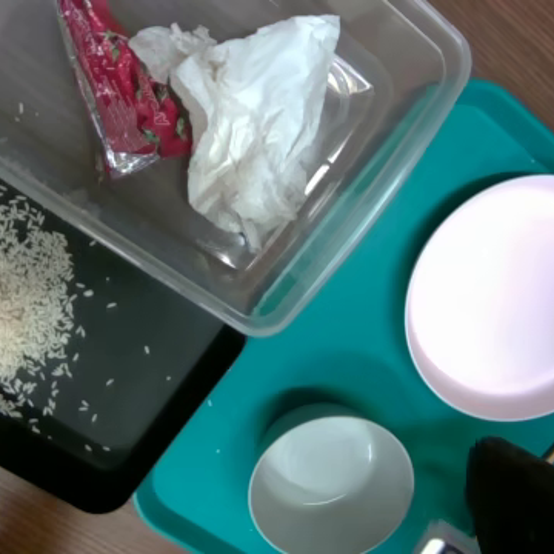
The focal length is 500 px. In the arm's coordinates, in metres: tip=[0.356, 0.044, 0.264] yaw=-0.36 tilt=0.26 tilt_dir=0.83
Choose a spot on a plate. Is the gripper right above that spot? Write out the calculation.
Plate: pixel (528, 285)
Spot straight below the gripper: (192, 246)
Error right in the image ~ 0.257 m
Error up in the image ~ -0.030 m
Image right, in the arm's axes = (cos(yaw), sin(yaw)) = (cos(-0.36), sin(-0.36)) = (0.936, -0.352)
Image up, in the arm's axes = (-sin(yaw), cos(yaw)) = (0.352, 0.936)
Move = error right * image right + error up * image up = 0.257 * (0.936, -0.352) + (-0.030) * (0.352, 0.936) = (0.230, -0.119) m
Target = tip + move = (0.356, 0.044) + (0.230, -0.119) = (0.586, -0.075) m
Length of the move = sqrt(0.230**2 + (-0.119)**2) = 0.259 m
Lined up (within 0.02 m)? 0.259 >= 0.02, so no
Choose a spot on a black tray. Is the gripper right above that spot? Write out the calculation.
Black tray: pixel (94, 482)
Spot straight below the gripper: (192, 246)
Error right in the image ~ -0.077 m
Error up in the image ~ -0.183 m
Image right, in the arm's axes = (cos(yaw), sin(yaw)) = (cos(-0.36), sin(-0.36)) = (0.936, -0.352)
Image up, in the arm's axes = (-sin(yaw), cos(yaw)) = (0.352, 0.936)
Move = error right * image right + error up * image up = -0.077 * (0.936, -0.352) + (-0.183) * (0.352, 0.936) = (-0.136, -0.144) m
Target = tip + move = (0.356, 0.044) + (-0.136, -0.144) = (0.220, -0.100) m
Length of the move = sqrt((-0.136)**2 + (-0.144)**2) = 0.198 m
Lined up (within 0.02 m)? 0.198 >= 0.02, so no
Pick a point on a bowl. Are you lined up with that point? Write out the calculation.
Bowl: pixel (333, 471)
Spot straight below the gripper: (192, 246)
Error right in the image ~ 0.112 m
Error up in the image ~ -0.185 m
Image right, in the arm's axes = (cos(yaw), sin(yaw)) = (cos(-0.36), sin(-0.36)) = (0.936, -0.352)
Image up, in the arm's axes = (-sin(yaw), cos(yaw)) = (0.352, 0.936)
Move = error right * image right + error up * image up = 0.112 * (0.936, -0.352) + (-0.185) * (0.352, 0.936) = (0.040, -0.213) m
Target = tip + move = (0.356, 0.044) + (0.040, -0.213) = (0.396, -0.169) m
Length of the move = sqrt(0.040**2 + (-0.213)**2) = 0.217 m
Lined up (within 0.02 m)? 0.217 >= 0.02, so no
